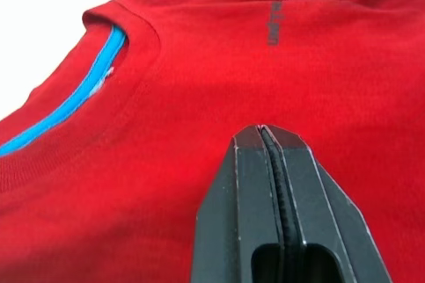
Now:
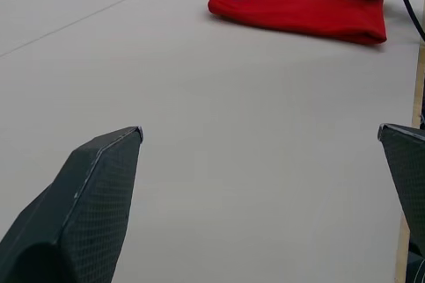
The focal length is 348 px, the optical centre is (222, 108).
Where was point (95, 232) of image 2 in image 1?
on the gripper
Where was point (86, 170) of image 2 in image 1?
on the gripper
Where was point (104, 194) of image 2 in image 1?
on the gripper
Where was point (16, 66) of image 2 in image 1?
out of view
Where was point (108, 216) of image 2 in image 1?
on the gripper
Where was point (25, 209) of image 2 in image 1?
on the gripper
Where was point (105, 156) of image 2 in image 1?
on the gripper
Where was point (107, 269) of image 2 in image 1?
on the gripper
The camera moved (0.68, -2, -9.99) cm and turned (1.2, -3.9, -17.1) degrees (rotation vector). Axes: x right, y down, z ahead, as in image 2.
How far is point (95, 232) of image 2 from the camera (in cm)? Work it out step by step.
In image 1: it moves with the camera, so can't triangulate
Depth by eye: about 6.7 cm
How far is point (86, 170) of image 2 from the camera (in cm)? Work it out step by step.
In image 1: it moves with the camera, so can't triangulate
Depth by eye: about 6.8 cm
